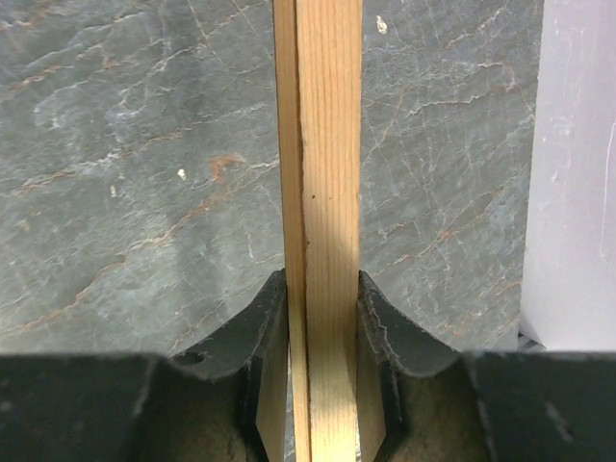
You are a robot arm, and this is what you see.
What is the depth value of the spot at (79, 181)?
Around 19.6cm.

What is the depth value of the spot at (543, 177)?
Around 38.0cm.

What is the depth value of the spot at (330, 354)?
Around 11.9cm.

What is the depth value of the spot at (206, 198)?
Around 22.6cm.

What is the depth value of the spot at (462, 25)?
Around 26.9cm.

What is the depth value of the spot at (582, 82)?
Around 33.0cm.

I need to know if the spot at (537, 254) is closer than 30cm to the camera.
No

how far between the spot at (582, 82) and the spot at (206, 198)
~31.7cm

